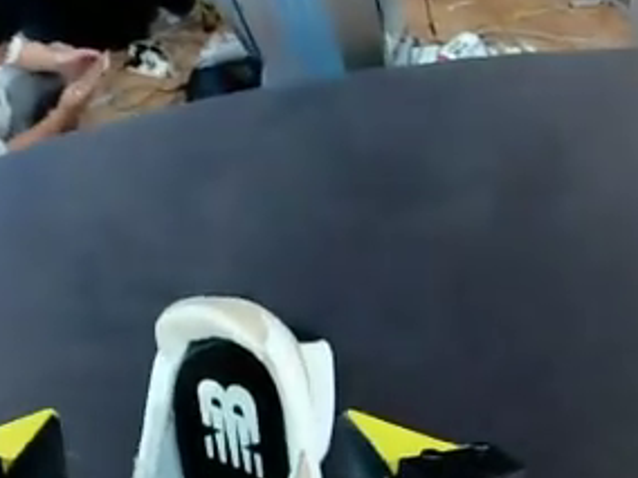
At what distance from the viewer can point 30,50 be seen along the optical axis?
3.933 feet

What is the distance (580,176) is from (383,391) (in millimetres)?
226

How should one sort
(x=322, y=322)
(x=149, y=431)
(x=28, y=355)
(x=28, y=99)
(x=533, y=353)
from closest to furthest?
(x=149, y=431), (x=533, y=353), (x=322, y=322), (x=28, y=355), (x=28, y=99)

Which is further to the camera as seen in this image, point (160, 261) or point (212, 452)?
point (160, 261)

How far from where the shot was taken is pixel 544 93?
1.261ft

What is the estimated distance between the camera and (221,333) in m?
0.22

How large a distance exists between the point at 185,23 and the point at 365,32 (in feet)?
4.90

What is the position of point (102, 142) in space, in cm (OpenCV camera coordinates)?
(-23.4, -10.8, 47.5)

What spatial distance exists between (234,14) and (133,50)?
1.33m

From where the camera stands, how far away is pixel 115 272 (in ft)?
1.25

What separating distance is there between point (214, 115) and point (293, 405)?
0.32 metres

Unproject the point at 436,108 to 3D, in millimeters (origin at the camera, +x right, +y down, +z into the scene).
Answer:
(107, -111, 399)

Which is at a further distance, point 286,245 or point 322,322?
point 286,245

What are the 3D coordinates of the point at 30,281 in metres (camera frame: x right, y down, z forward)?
(-0.275, 0.043, 0.395)

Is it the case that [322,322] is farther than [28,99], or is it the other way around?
[28,99]

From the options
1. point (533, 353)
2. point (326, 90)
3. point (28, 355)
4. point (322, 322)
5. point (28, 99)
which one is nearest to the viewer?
point (533, 353)

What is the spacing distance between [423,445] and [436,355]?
221 mm

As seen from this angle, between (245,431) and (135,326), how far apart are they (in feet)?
0.52

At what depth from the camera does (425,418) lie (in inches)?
10.95

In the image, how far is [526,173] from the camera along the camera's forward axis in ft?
1.15

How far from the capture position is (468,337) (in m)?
0.30

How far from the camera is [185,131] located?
0.45 meters

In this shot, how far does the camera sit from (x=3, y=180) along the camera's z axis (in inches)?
19.22
